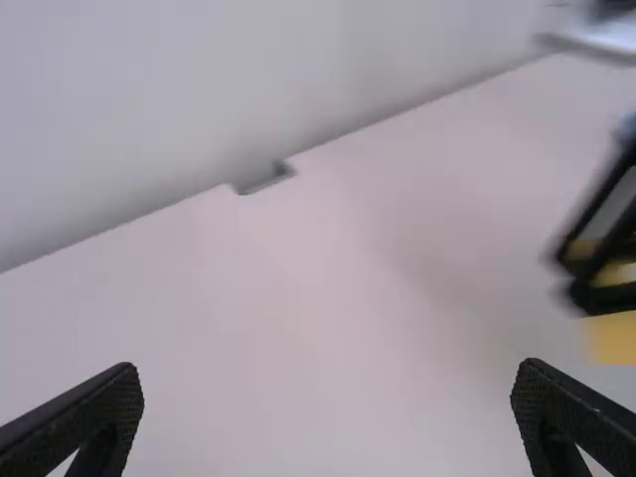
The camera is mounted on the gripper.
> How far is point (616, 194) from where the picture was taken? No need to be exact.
It's 17cm away.
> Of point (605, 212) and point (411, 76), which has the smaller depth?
Closer: point (605, 212)
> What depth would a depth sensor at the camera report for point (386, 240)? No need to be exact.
Close to 34cm.
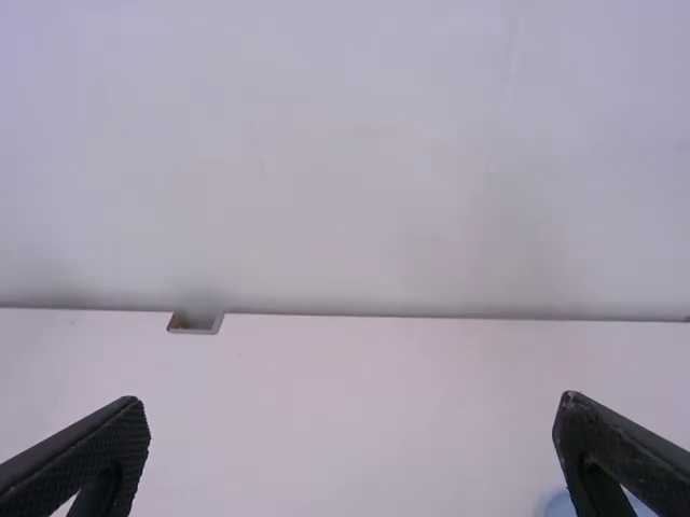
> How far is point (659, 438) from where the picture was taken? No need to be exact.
It's 7cm away.
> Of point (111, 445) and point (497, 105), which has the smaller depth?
Closer: point (111, 445)
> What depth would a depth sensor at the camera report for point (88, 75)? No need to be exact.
Close to 35cm.
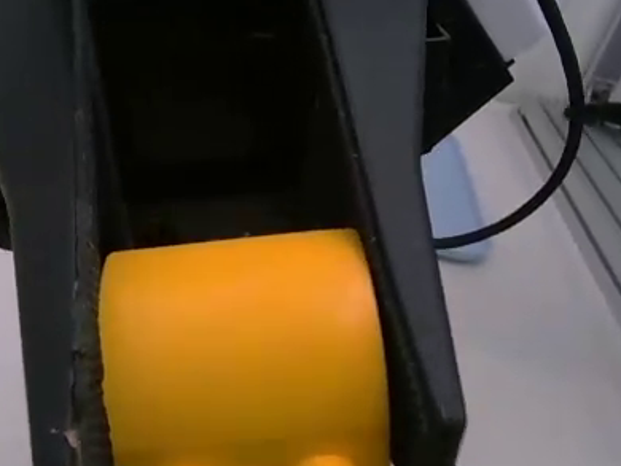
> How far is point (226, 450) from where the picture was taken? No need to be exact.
It's 6cm away.
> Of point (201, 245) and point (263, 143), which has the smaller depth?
Closer: point (201, 245)
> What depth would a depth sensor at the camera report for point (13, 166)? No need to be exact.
Close to 7cm.
